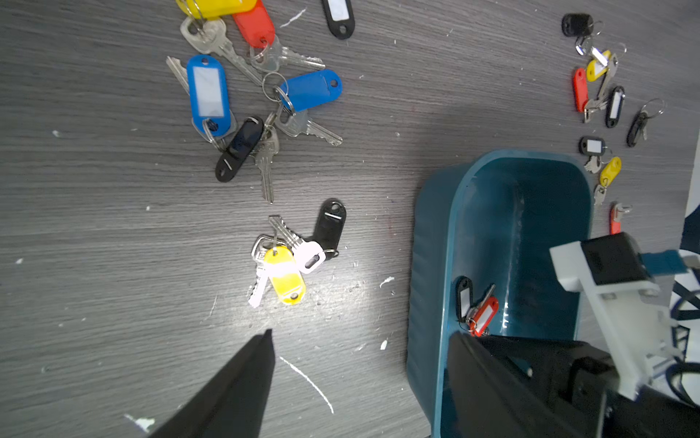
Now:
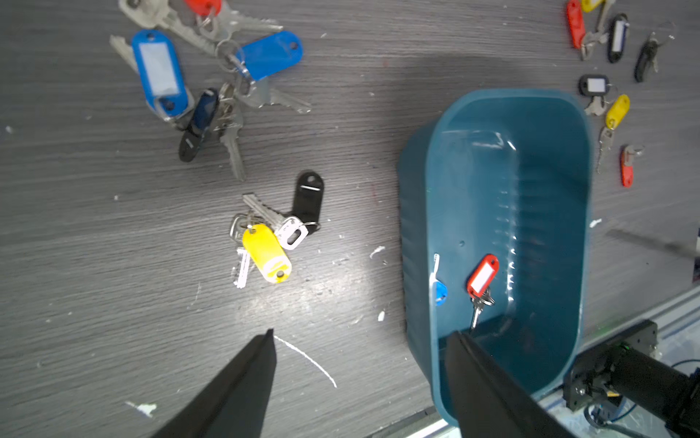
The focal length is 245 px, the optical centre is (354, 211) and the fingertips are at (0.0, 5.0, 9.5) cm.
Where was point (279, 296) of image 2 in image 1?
[290, 318]
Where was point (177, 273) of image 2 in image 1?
[195, 287]
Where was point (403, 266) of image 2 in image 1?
[409, 298]
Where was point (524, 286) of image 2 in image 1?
[518, 326]
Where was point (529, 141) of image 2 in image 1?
[538, 194]
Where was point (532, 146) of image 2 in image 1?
[539, 198]
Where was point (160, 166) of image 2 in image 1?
[195, 182]
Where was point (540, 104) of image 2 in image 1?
[553, 166]
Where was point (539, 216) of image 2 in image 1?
[537, 262]
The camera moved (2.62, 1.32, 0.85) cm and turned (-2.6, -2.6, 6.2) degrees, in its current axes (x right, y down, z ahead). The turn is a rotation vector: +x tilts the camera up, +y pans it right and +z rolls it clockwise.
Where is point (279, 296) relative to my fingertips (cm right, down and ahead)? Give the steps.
In image 1: (290, 318)
Lens distortion: small
Without the rotation = (290, 318) rotated by (2.6, 2.6, -6.2) degrees = (314, 310)
Parallax in x = 314 − 279 = 35 px
Pixels from centre = 314 − 354 = -40 px
Depth = (focal length × move right − pixels from centre × move ahead) / parallax = (245 × 2.62 − (-40) × 0.85) / 35 = (641.9 − (-34)) / 35 = 675.9 / 35 = 19.3 cm
Right of the camera ≈ -5.9 cm
Down from the camera ≈ 6.3 cm
From the fingertips = (right, down, depth) − fingertips = (-5.9, 6.3, 19.3) − (0.0, 5.0, 9.5) = (-5.9, 1.3, 9.8) cm
Is that point where the fingertips would close? no
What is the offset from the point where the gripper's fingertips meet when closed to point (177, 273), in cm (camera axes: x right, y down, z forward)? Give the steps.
In image 1: (195, 287)
Lens distortion: small
Without the rotation = (195, 287) rotated by (2.6, 2.6, -6.2) degrees = (220, 289)
Parallax in x = 220 − 177 = 43 px
Pixels from centre = 220 − 354 = -134 px
Depth = (focal length × move right − pixels from centre × move ahead) / parallax = (245 × 2.62 − (-134) × 0.85) / 43 = (641.9 − (-113.9)) / 43 = 755.8 / 43 = 17.6 cm
Right of the camera ≈ -12.8 cm
Down from the camera ≈ 4.1 cm
From the fingertips = (right, down, depth) − fingertips = (-12.8, 4.1, 17.6) − (0.0, 5.0, 9.5) = (-12.8, -0.9, 8.1) cm
Is that point where the fingertips would close? no
